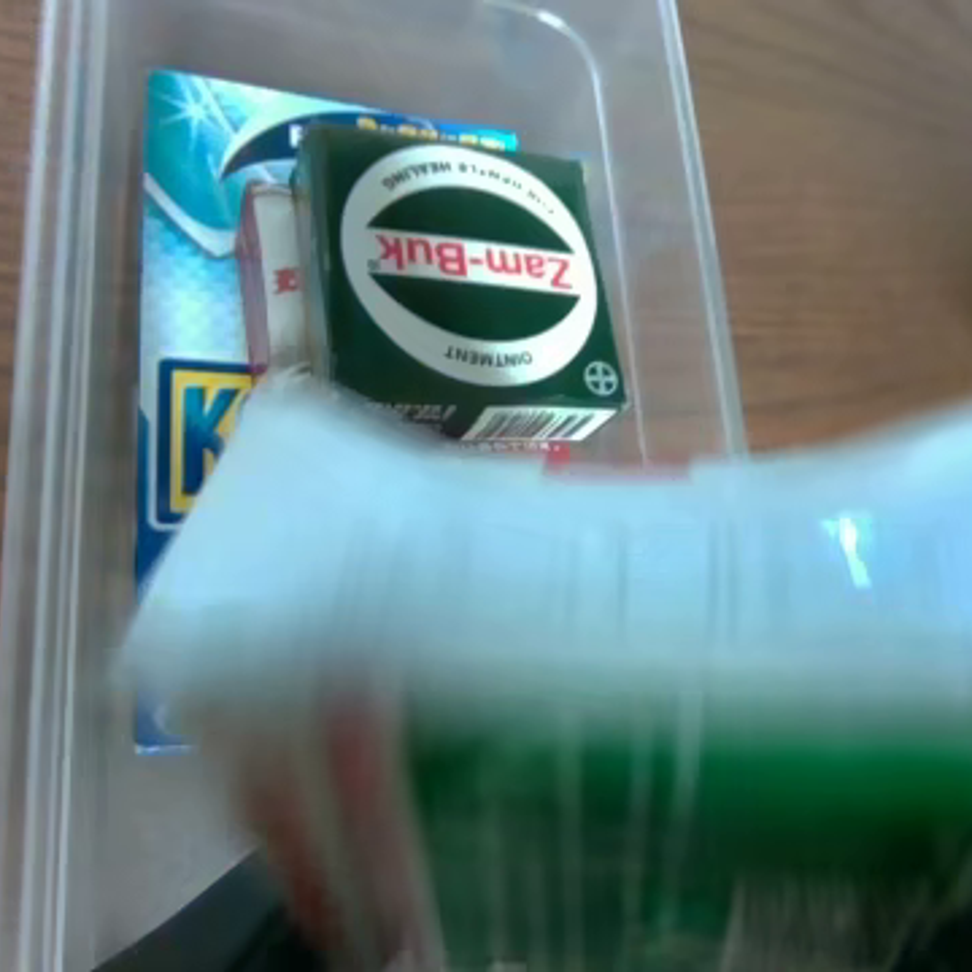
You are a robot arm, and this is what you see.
the dark green Zam-Buk box at (460, 325) distance from the container at (112, 838) - 14.4 centimetres
grip width for the dark green Zam-Buk box at (460, 325) - 6.1 centimetres
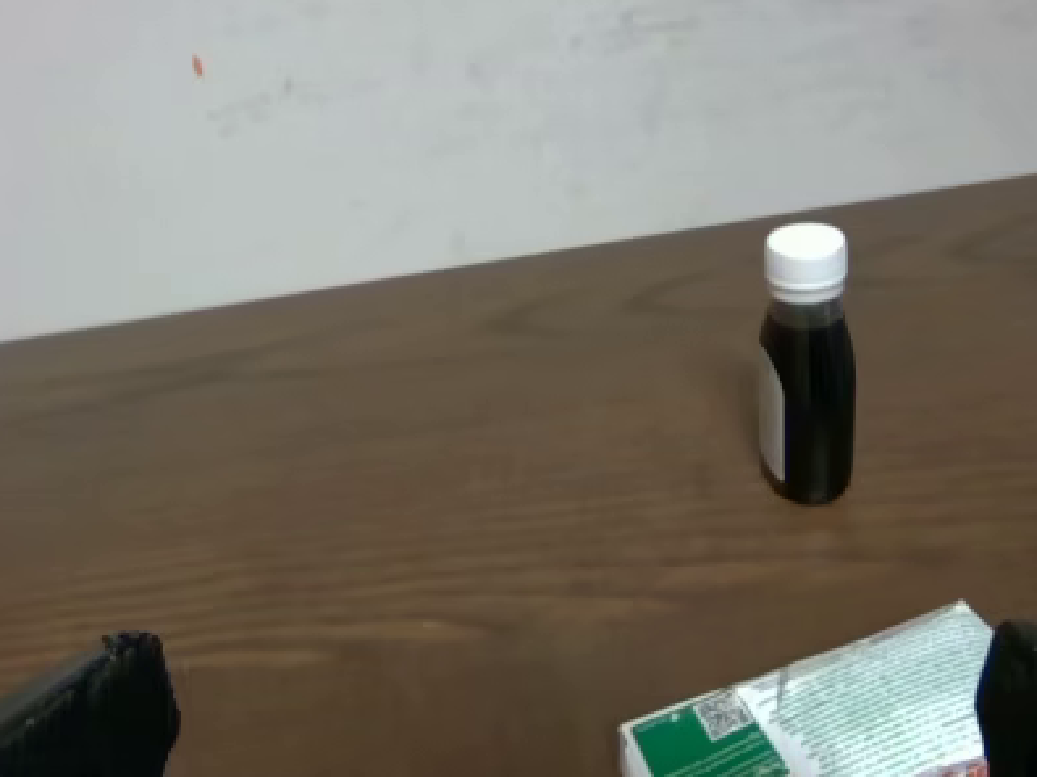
grip width for the bottle at (807, 376) - 3.5 centimetres
